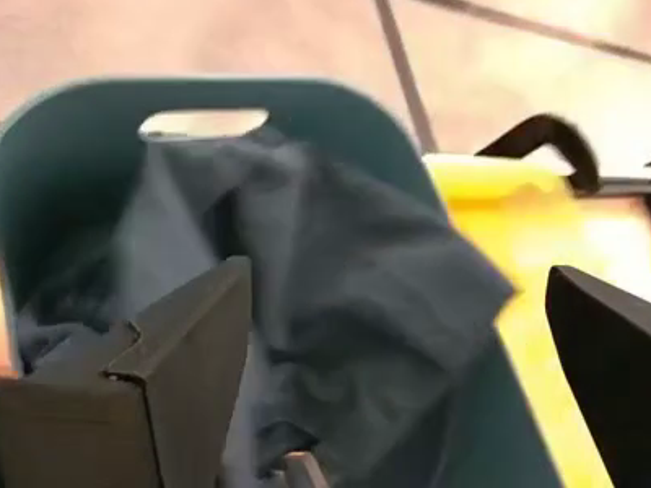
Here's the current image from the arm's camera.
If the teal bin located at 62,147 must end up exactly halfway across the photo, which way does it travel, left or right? Right.
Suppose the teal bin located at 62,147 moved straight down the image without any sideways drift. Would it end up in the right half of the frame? No.
